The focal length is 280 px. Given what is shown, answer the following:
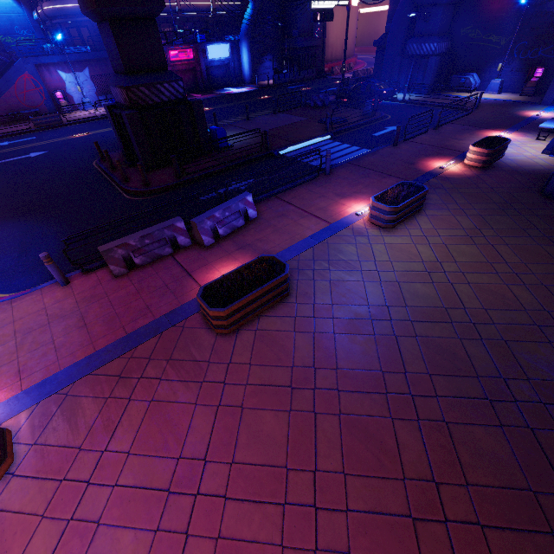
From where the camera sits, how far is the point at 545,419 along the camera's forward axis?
4676 mm

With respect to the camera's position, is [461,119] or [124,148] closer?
[124,148]

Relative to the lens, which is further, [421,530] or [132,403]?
[132,403]

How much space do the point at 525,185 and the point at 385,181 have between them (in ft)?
17.5

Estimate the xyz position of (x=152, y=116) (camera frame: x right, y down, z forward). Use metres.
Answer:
(-6.16, -7.97, 13.74)

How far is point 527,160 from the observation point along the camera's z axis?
13.0 m

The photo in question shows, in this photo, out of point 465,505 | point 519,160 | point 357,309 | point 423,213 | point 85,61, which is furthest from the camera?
point 85,61

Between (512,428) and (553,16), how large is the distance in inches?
1264

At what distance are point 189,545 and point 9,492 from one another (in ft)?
9.95

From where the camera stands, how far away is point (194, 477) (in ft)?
14.2

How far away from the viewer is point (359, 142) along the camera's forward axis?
16984mm

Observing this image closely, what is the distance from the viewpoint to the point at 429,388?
5180mm

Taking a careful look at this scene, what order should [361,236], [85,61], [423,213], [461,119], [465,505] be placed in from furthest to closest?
[85,61], [461,119], [423,213], [361,236], [465,505]

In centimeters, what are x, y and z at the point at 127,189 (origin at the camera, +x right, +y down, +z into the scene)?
(-703, -414, 1305)

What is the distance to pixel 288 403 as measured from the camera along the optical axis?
5.11 meters

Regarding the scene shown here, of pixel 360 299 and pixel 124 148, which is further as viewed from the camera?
pixel 124 148

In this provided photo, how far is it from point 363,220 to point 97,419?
9.14 metres

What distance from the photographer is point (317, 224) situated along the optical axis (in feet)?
32.0

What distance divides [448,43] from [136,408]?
3603 cm

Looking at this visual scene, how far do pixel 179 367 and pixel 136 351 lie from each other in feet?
3.82

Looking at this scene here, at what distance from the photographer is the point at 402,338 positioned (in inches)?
237

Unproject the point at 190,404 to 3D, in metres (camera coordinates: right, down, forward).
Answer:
(-1.62, 2.39, 5.20)

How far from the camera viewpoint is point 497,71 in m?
24.4
